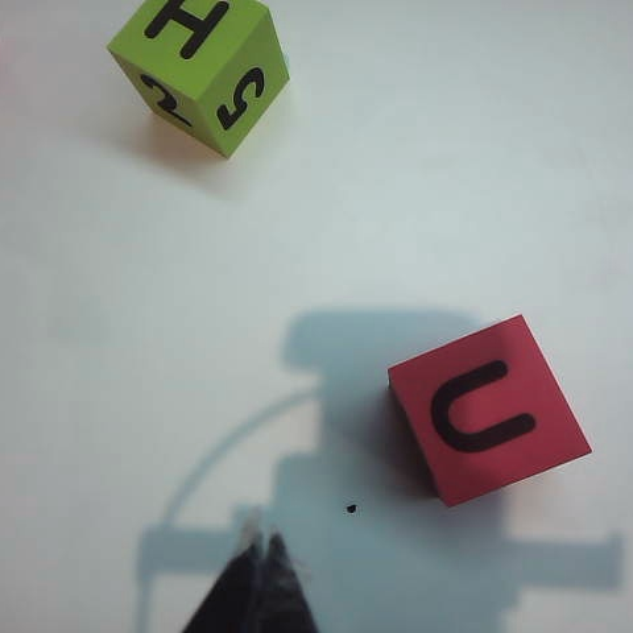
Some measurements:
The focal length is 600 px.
Question: How wide is the red block at pixel (491, 421), so I know how far to open the claw?
Answer: Approx. 2.0 inches

Question: what depth is the green block at pixel (203, 60) at
Answer: Approx. 9.7 inches

